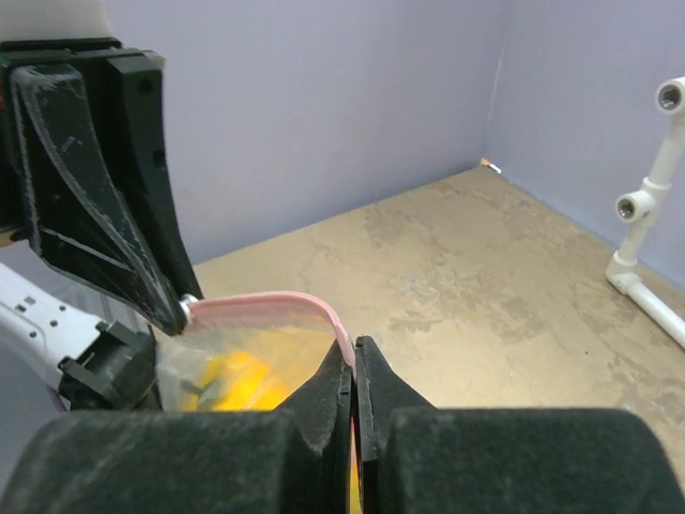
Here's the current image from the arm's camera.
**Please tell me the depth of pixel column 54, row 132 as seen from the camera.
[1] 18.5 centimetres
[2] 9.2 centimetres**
1

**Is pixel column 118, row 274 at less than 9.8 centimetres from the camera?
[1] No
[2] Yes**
1

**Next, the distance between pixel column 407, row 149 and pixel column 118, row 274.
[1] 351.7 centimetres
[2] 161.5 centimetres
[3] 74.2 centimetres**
3

